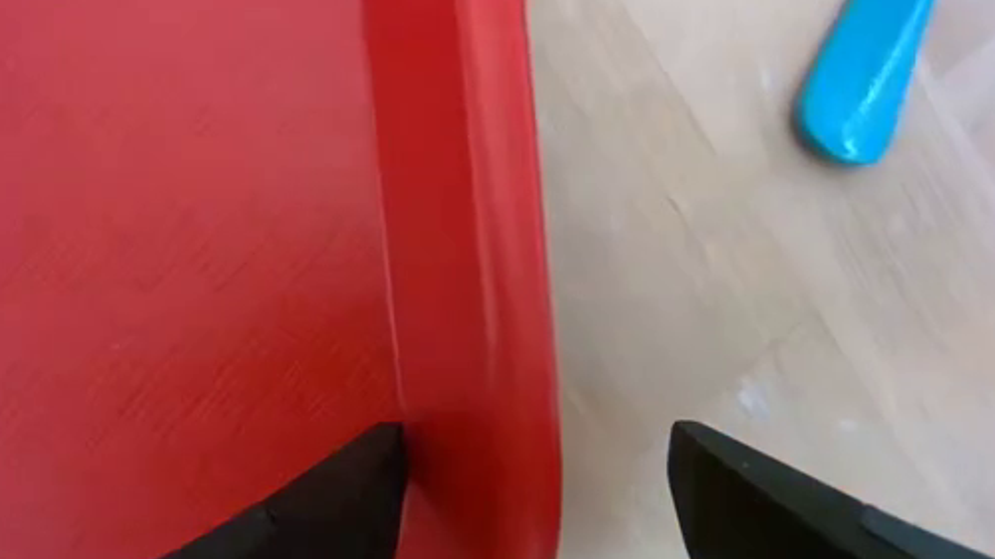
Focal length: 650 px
### Operator check: the red tray at x=186, y=223 left or right of TCP?
left

### How far into the scene is the red tray at x=186, y=223, counting from the camera?
9.9 cm

### In the end effector frame, what up/down move lines me up with the red tray at x=186, y=223?
3.7 cm up

